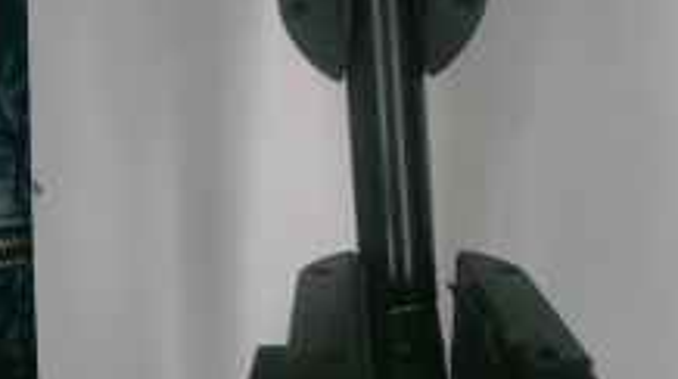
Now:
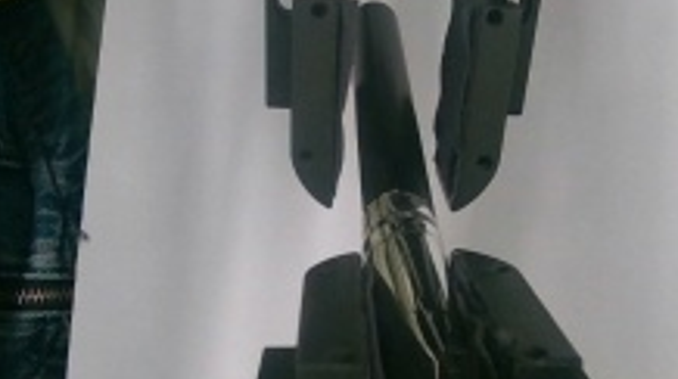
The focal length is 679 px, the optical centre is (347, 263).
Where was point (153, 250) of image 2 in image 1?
[112, 199]
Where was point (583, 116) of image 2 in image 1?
[597, 20]
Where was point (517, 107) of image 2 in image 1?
moved
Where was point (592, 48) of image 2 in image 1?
out of view
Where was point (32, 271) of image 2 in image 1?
out of view
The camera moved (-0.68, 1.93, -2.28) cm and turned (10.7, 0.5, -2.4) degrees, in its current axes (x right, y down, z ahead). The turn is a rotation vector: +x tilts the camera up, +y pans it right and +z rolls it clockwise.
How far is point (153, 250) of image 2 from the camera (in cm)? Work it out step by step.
In image 1: (112, 199)
Lens distortion: small
With the camera's turn undone = (112, 199) rotated by (-10.7, -0.5, 2.4) degrees = (106, 316)
Parallax in y = 316 - 250 = 66 px
Pixels from centre = 316 - 263 = 53 px
Depth = (focal length * move down - pixels from centre * move ahead) / parallax = (679 * 1.93 - 53 * (-2.28)) / 66 = (1310.47 - (-120.84)) / 66 = 1431.31 / 66 = 21.7 cm
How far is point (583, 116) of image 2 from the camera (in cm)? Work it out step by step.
In image 1: (597, 20)
Lens distortion: small
With the camera's turn undone = (597, 20) rotated by (-10.7, -0.5, 2.4) degrees = (586, 166)
Parallax in y = 166 - 116 = 50 px
Pixels from centre = 166 - 263 = -97 px
Depth = (focal length * move down - pixels from centre * move ahead) / parallax = (679 * 1.93 - (-97) * (-2.28)) / 50 = (1310.47 - 221.16) / 50 = 1089.31 / 50 = 21.8 cm
